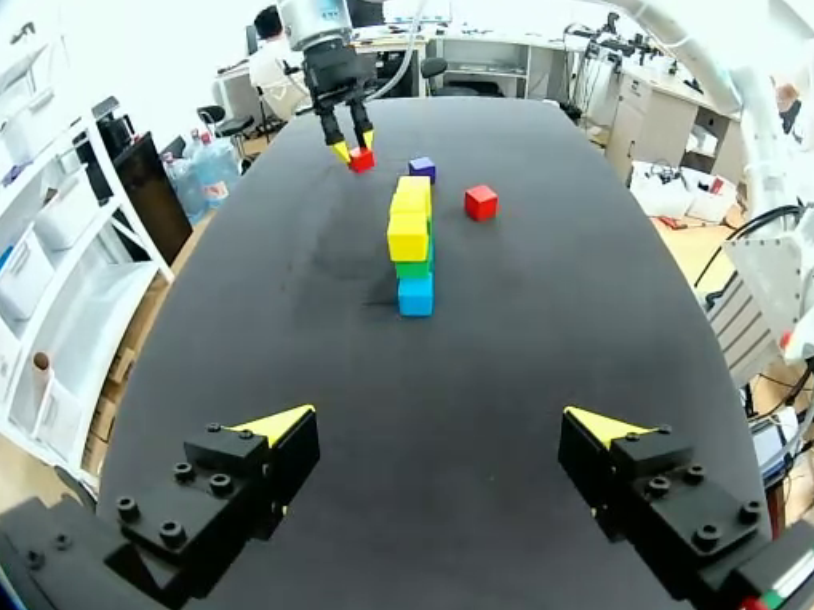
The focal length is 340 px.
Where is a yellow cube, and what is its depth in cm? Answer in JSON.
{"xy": [407, 229], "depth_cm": 27.6}
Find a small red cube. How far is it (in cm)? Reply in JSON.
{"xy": [480, 197], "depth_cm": 41.0}
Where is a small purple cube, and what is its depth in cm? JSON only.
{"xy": [419, 165], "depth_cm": 46.3}
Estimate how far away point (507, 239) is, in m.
0.403
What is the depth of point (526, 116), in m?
0.689
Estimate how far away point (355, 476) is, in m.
0.227
